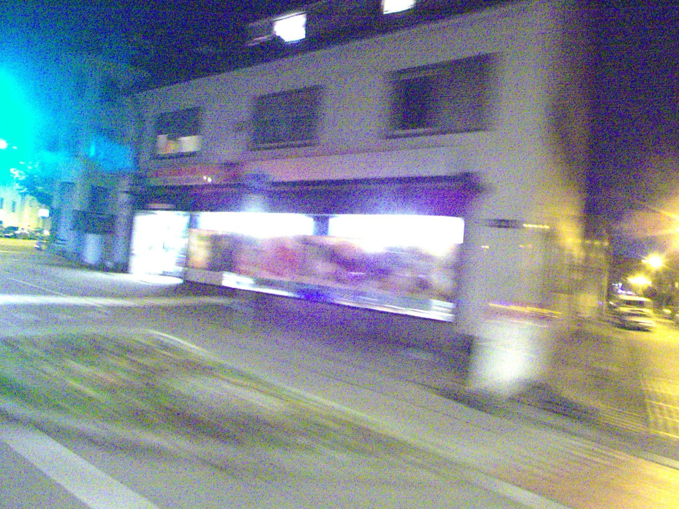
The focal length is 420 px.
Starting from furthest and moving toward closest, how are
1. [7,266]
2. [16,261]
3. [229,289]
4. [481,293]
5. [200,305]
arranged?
[16,261] > [7,266] > [229,289] > [200,305] > [481,293]

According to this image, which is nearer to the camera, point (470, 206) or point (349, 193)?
point (470, 206)

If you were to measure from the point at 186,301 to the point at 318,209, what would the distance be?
13.2 feet

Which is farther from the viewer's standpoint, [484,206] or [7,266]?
[7,266]

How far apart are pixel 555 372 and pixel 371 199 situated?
17.8 ft

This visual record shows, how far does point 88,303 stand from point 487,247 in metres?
8.39

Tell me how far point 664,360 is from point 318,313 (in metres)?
10.9

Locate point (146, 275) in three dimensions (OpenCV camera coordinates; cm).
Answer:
(-726, 76, 1626)

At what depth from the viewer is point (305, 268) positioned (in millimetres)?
11243

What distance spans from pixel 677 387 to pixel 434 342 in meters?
5.02

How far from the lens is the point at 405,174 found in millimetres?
9349

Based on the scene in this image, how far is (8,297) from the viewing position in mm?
8101

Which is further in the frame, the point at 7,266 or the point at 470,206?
the point at 7,266

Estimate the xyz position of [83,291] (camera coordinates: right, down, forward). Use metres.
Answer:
(-6.15, 0.87, 10.46)

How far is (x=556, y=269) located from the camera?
12.0 metres

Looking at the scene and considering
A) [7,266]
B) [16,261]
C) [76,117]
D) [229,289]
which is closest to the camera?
[229,289]

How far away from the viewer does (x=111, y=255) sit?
17433 mm

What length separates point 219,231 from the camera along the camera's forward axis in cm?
1327

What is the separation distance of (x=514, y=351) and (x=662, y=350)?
14.4 meters

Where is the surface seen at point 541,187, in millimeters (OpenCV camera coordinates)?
(4480, -1428, 9051)

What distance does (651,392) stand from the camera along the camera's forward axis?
7.44m

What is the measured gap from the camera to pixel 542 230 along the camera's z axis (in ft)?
31.1

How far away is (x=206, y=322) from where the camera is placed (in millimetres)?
8542
